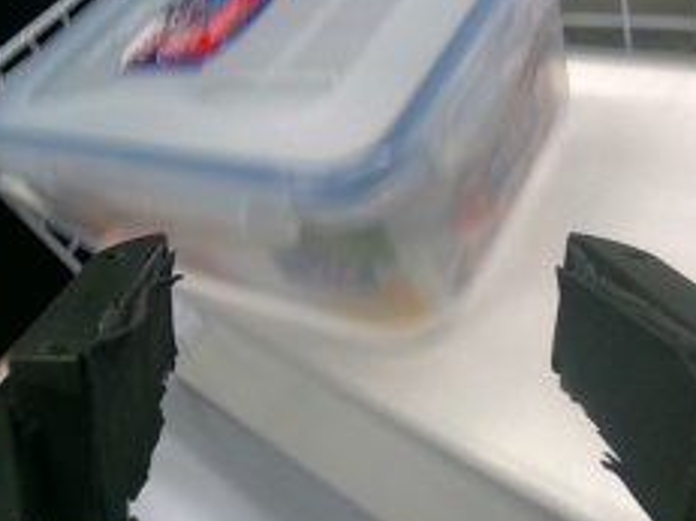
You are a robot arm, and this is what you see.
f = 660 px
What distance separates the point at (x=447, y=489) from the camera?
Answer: roughly 35.1cm
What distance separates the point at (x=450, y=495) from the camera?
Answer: roughly 34.8cm
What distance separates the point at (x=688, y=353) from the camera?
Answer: roughly 7.6cm
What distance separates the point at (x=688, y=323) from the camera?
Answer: roughly 7.7cm
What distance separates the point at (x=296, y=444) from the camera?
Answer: roughly 39.8cm
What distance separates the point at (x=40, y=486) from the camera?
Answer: roughly 7.2cm
